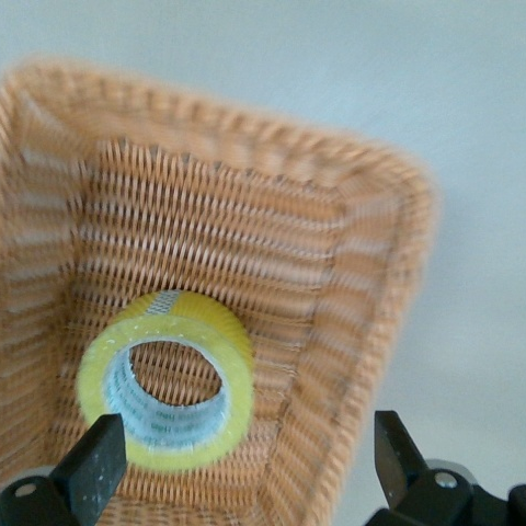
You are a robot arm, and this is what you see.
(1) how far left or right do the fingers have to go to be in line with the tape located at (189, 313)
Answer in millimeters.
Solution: 41 mm to the left
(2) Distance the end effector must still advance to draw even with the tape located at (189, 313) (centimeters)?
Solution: 9.3 cm
